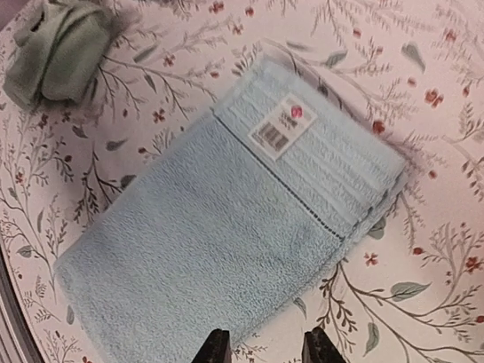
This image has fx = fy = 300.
Quick check: is the small label at (291, 117) narrow enough for fingers that open to 0.07 metres? Yes
To bring the small label at (291, 117) over to the light blue towel at (220, 234), does the robot need to move it down or up in the image? down
